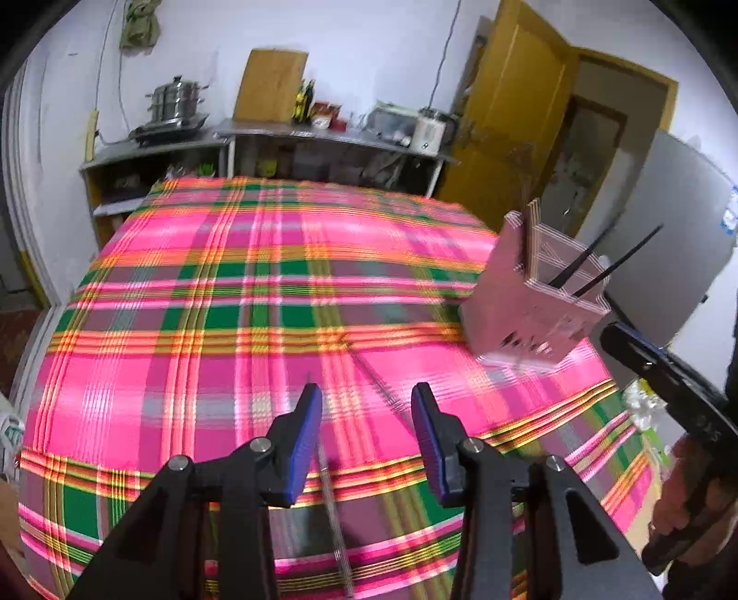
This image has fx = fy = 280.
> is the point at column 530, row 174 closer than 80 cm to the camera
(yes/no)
no
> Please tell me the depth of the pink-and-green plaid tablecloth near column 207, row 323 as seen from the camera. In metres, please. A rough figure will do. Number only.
0.24
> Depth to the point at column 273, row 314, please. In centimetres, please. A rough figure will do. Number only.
27
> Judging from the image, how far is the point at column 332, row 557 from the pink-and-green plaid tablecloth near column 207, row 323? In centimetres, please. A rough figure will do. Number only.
22
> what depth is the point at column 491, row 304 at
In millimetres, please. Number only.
279
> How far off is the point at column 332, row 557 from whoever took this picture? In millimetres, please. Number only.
134
